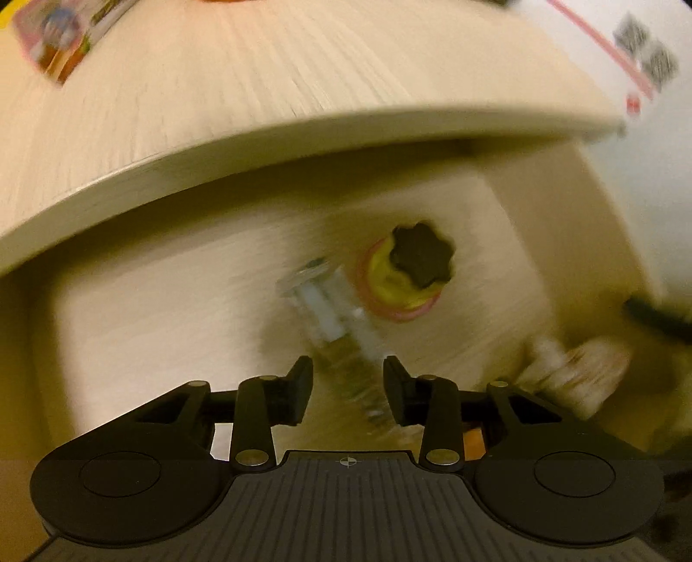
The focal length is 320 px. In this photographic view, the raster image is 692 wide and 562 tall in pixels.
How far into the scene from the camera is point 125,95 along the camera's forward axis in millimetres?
73

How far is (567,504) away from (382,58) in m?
0.149

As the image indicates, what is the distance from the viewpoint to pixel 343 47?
0.337 ft

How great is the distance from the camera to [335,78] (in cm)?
9.3

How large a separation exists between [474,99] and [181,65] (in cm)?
11.4

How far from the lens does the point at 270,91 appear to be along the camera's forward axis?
0.278ft

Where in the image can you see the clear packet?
(333,329)

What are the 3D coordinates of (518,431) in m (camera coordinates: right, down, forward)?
(0.039, 0.034, 0.062)

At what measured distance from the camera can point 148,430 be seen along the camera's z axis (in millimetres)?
59

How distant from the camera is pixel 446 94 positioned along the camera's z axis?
105 mm

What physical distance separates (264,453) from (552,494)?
0.196 ft

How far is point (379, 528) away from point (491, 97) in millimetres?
152

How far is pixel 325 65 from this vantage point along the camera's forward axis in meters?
0.095

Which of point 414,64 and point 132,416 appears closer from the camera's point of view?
point 132,416

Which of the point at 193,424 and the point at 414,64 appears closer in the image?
the point at 193,424

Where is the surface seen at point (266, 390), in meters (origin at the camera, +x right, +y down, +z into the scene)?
(-0.025, 0.031, 0.091)

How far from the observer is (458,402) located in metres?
0.081
